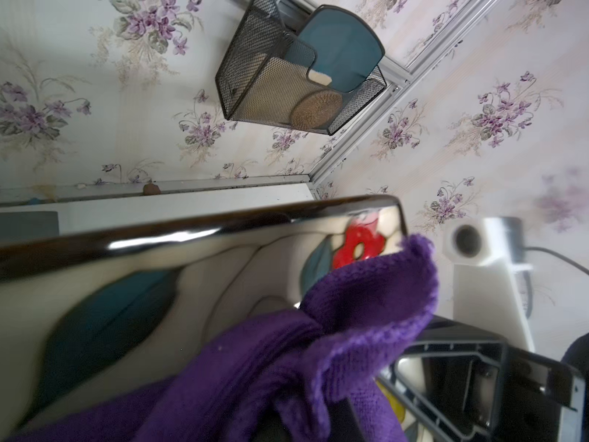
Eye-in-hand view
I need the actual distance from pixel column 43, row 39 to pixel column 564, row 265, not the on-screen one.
Approximately 0.899 metres.
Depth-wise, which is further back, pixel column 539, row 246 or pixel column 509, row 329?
Pixel column 539, row 246, by depth.
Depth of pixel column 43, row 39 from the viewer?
About 0.285 metres.
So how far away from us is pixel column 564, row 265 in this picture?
Looks like 0.480 metres.
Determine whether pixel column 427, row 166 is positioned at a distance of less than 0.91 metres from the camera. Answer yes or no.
Yes.
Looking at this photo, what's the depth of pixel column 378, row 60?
0.411 metres or so.
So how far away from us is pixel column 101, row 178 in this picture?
Its depth is about 0.469 metres.
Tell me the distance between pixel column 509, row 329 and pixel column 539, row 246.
Somewhere around 0.535 metres.
